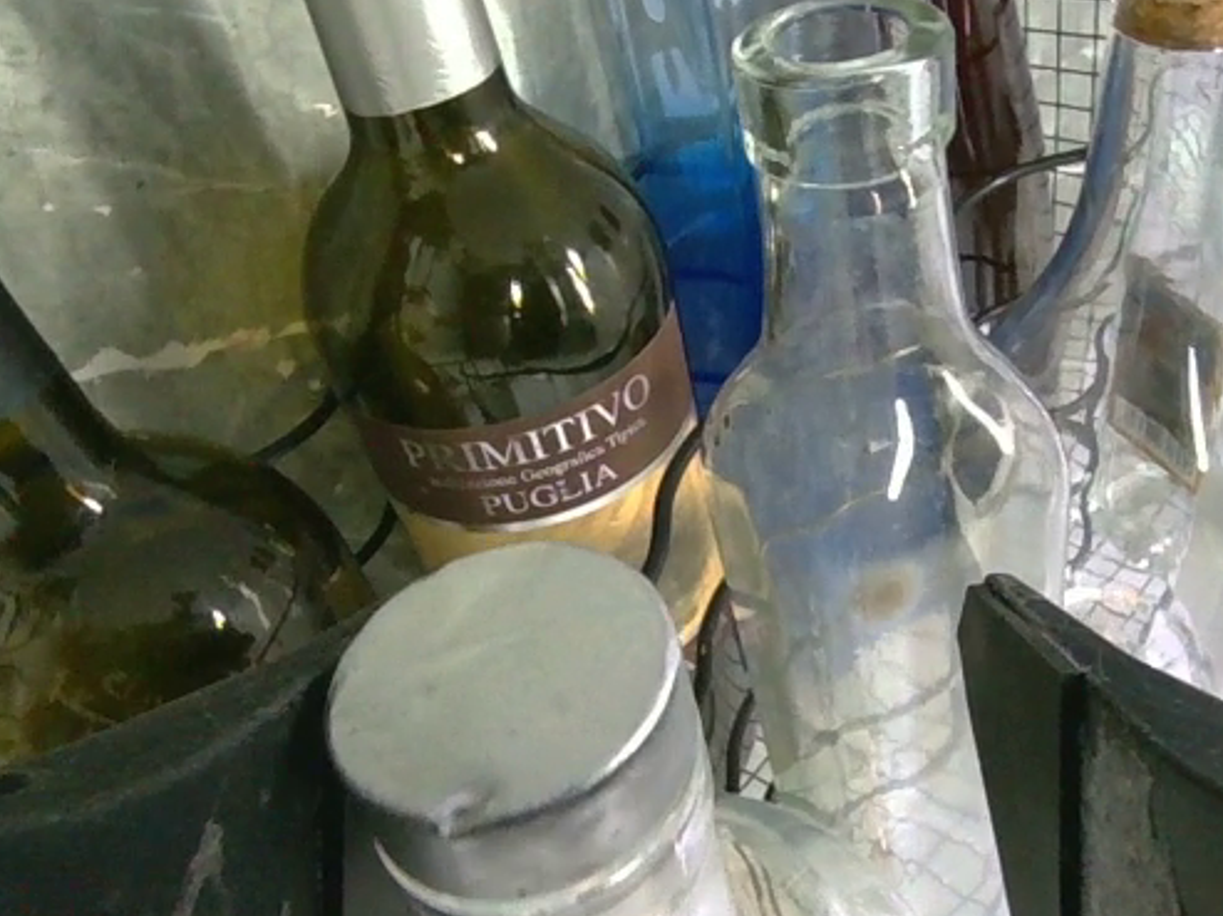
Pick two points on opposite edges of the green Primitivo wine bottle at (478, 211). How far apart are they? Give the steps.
True span ≈ 6.0 cm
Endpoints: (312, 231), (632, 194)
Apparent span = √((632 − 312)² + (231 − 194)²) = 322 px
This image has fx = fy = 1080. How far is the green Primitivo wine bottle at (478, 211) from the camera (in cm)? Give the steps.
Distance = focal length × true span / apparent span = 1080 × 6.0 / 322 = 20.1 cm
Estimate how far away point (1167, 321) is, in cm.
22.8
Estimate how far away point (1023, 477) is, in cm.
17.8
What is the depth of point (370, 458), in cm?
21.7
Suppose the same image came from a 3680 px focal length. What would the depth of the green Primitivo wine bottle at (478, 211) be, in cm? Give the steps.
Distance = focal length × true span / apparent span = 3680 × 6.0 / 322 = 68.6 cm
